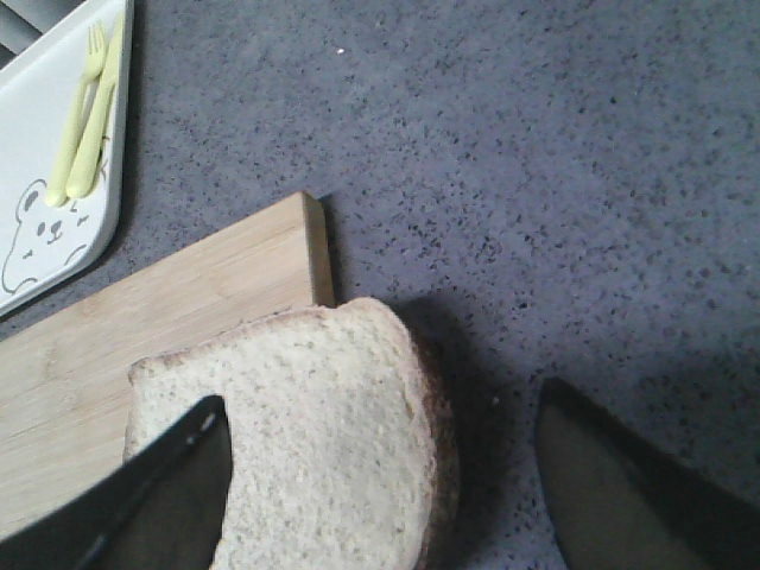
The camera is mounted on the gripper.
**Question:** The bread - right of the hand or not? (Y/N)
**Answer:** N

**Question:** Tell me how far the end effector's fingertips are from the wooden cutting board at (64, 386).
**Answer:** Something like 9.8 inches.

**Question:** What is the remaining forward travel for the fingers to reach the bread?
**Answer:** Around 2.5 inches to go.

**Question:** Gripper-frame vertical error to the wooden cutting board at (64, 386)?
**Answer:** Shift 3.6 inches down.

